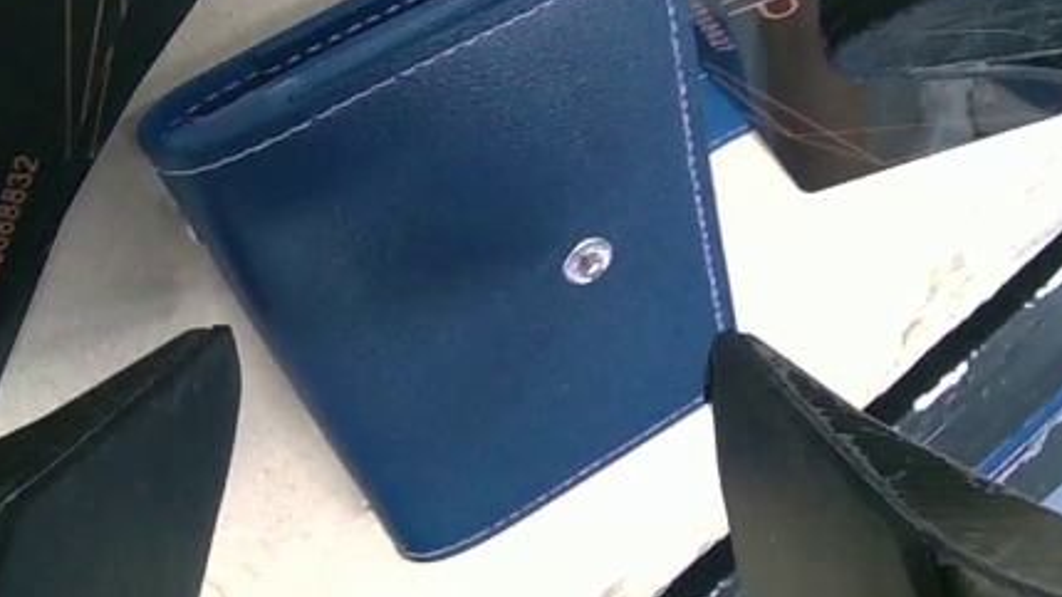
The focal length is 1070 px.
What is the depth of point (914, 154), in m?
0.197
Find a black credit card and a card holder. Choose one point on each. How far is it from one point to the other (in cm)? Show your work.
Black credit card: pixel (840, 127), depth ~ 19.2 cm
Card holder: pixel (434, 164), depth ~ 15.7 cm
Offset in the image plane ~ 7.0 cm
Depth offset = 19.2 - 15.7 = 3.5 cm
Total distance = sqrt(offset in the image plane**2 + depth offset**2) = sqrt(7.0**2 + 3.5**2) = 7.8 cm
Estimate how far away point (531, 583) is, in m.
0.253
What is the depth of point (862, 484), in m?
0.089
